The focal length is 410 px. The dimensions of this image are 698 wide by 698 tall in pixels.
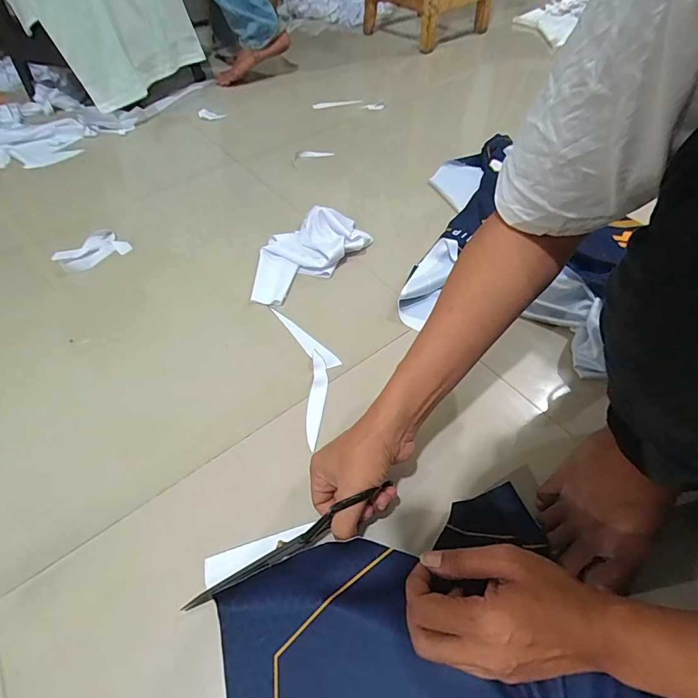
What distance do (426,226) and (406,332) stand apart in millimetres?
1292

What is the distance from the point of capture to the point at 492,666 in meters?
0.294

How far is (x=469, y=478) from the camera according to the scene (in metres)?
0.473

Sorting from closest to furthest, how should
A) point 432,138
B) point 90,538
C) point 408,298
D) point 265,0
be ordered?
point 90,538, point 408,298, point 265,0, point 432,138

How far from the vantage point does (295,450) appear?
0.497m

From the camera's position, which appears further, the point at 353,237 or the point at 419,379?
the point at 353,237

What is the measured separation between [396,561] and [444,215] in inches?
65.00

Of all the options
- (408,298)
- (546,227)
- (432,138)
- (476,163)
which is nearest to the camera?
(546,227)

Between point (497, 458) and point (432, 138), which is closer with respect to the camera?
point (497, 458)

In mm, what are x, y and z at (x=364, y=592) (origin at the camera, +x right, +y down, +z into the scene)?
(14, 229, 385)

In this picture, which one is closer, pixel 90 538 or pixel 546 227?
pixel 546 227

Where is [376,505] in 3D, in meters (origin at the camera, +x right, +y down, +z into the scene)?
(0.027, 0.154, 0.403)

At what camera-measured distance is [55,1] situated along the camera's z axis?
78.0 centimetres

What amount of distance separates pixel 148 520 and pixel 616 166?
0.535 m

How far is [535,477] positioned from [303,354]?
13.02 inches

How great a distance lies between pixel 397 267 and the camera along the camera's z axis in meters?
1.789

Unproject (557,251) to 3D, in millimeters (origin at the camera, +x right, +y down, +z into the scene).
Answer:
(201, -94, 393)

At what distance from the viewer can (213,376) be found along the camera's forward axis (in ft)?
1.880

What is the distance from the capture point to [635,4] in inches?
8.65

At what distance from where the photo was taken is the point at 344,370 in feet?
1.839

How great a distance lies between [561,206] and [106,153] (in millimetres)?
947

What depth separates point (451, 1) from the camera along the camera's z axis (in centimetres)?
124.4

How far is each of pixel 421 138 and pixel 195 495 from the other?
1356 millimetres
